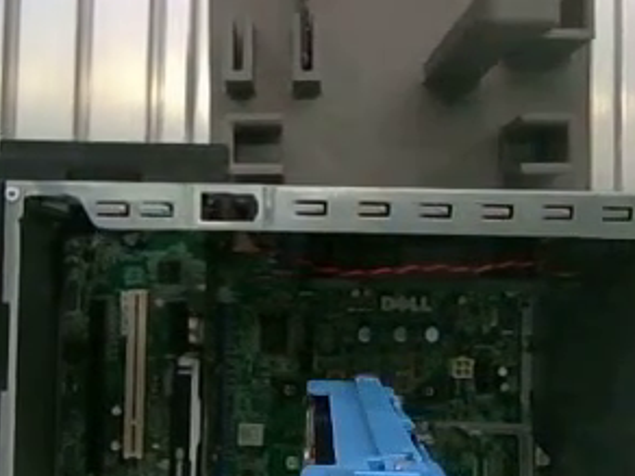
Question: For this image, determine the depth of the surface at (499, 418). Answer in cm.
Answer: 45

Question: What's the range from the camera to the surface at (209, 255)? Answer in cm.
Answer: 45

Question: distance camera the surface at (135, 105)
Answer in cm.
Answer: 48

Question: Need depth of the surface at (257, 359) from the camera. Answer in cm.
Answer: 45

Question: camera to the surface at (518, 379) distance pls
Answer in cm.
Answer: 46

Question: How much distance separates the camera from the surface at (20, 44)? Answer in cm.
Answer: 47

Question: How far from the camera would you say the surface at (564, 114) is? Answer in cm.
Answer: 44

